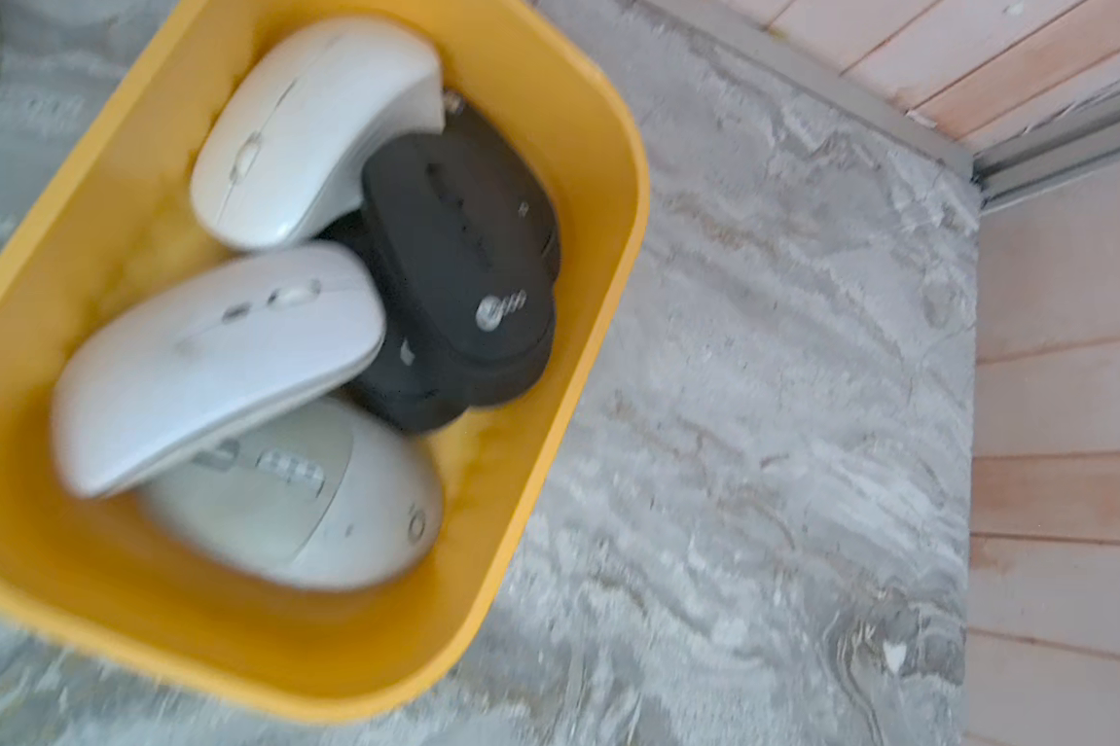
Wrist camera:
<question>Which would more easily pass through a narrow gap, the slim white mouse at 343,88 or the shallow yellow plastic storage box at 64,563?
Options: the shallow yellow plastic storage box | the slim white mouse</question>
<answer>the slim white mouse</answer>
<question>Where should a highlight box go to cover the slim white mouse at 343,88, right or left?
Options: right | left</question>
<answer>left</answer>
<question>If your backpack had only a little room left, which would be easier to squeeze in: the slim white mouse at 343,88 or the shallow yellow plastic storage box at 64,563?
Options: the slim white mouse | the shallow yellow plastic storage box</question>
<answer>the slim white mouse</answer>
